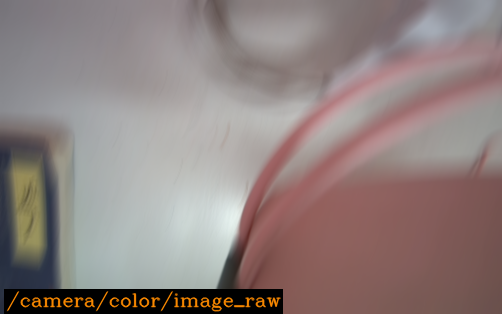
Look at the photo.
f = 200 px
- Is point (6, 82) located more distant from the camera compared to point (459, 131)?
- No
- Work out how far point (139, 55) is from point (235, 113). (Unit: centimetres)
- 10.6 centimetres
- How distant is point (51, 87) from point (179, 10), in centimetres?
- 14.1 centimetres
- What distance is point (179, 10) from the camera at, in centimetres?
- 17.9 centimetres
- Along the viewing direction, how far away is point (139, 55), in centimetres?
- 18.3 centimetres
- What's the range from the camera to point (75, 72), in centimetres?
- 18.0 centimetres
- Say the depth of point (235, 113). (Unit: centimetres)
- 20.4 centimetres
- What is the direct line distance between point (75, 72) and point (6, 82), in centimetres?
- 6.4 centimetres
